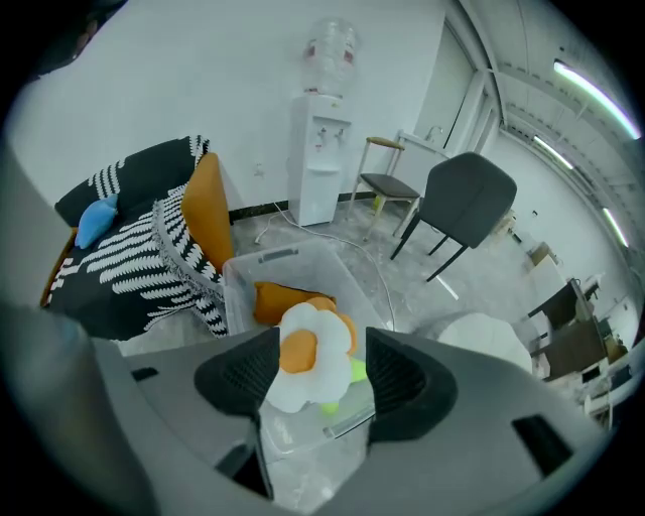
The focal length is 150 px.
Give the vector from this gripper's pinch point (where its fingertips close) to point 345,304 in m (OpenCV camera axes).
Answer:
(0.102, 0.144, 0.480)

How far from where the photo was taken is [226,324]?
0.550 meters

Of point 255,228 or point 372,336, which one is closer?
point 372,336

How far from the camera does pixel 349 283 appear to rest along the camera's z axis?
0.546 meters

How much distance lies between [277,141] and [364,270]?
39.78 inches

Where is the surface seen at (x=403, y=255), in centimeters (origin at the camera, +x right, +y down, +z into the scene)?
(64.6, 0.0, 111.3)

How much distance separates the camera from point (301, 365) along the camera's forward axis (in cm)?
35.4

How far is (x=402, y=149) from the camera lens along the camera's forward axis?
3.114ft

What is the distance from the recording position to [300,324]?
1.527 feet

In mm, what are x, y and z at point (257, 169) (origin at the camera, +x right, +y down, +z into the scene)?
(-431, -580, 907)

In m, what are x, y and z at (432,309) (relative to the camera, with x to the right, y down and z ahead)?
(0.713, 0.348, 0.818)

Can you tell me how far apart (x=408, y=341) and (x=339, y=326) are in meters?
0.409

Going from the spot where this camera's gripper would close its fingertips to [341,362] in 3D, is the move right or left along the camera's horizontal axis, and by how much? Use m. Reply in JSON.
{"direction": "right", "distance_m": 0.058}

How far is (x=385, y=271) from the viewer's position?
0.969 metres

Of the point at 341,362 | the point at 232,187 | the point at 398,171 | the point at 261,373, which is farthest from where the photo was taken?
the point at 398,171

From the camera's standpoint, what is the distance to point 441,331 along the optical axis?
507mm

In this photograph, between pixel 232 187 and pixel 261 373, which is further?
pixel 232 187

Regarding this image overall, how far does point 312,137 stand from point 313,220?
1.872 ft

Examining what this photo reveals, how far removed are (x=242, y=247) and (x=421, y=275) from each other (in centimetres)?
127.8

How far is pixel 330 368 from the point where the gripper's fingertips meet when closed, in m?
0.331

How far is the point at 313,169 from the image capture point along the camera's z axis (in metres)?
0.809

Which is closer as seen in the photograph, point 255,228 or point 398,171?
point 255,228

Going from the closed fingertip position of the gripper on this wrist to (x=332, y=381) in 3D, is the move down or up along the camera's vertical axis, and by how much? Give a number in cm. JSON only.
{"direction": "down", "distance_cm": 25.6}

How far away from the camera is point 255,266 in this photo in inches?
22.60

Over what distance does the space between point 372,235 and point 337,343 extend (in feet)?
3.266

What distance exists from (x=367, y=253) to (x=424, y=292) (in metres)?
0.485

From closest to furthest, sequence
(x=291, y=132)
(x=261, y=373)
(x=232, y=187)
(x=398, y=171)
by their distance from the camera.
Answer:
(x=261, y=373) < (x=291, y=132) < (x=232, y=187) < (x=398, y=171)
